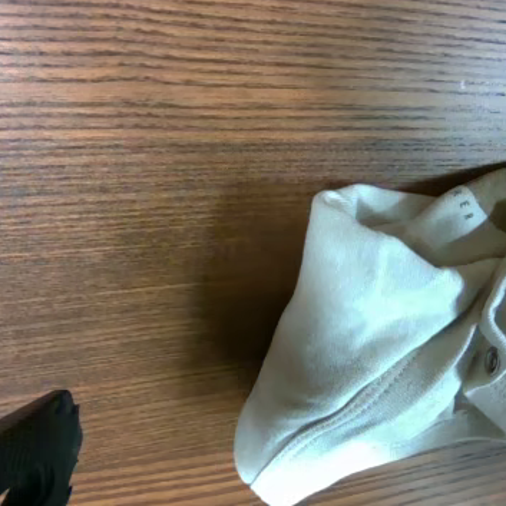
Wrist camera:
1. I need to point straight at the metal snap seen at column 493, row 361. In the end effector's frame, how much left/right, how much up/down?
right: 63 millimeters; down: 30 millimeters
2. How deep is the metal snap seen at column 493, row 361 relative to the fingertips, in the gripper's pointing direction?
53 millimeters
